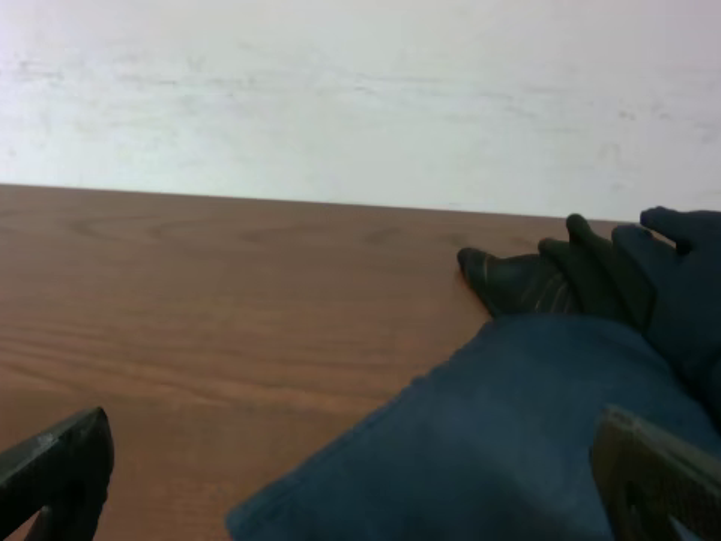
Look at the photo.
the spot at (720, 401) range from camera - 0.278 metres
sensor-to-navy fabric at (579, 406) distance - 0.304 metres
